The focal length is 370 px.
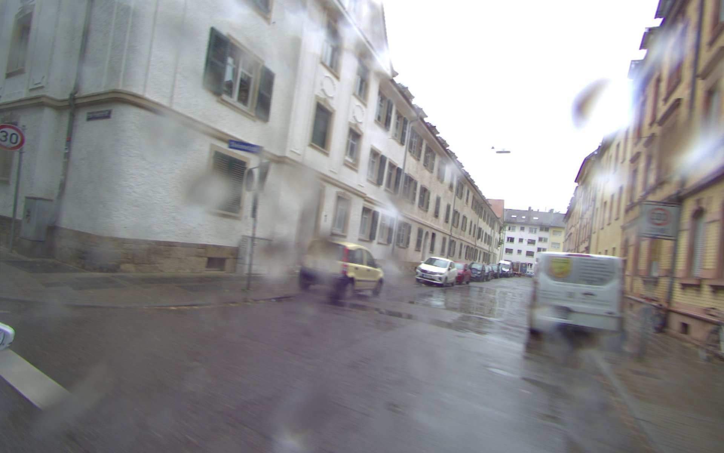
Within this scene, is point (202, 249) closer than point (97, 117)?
No

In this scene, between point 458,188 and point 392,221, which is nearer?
point 392,221

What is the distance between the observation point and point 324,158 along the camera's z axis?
14.5 m

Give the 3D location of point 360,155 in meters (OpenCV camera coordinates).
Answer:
(-0.14, -3.59, 17.21)

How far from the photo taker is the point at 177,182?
927cm

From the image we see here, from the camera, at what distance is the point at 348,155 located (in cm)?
1665

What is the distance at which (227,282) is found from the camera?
9.07 meters

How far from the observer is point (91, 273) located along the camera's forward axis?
7369 millimetres

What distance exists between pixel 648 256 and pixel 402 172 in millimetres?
13292

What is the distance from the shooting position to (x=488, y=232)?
62.5m

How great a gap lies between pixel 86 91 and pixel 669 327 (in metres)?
17.1

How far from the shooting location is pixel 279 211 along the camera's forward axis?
41.0 ft

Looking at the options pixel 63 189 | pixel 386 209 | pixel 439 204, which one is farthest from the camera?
pixel 439 204

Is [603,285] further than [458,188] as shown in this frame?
No

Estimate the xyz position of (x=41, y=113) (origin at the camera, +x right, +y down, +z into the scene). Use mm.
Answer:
(-8079, -2959, 9336)

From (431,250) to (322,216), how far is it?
1879 centimetres

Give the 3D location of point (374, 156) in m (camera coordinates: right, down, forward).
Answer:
(0.59, -4.14, 20.13)

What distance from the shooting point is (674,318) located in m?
11.1

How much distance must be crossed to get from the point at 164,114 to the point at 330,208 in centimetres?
764

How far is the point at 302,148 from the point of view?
13206mm

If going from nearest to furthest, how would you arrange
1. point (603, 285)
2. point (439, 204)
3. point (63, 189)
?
1. point (603, 285)
2. point (63, 189)
3. point (439, 204)

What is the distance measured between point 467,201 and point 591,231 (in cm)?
1383

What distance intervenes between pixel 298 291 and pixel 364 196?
9.05 meters
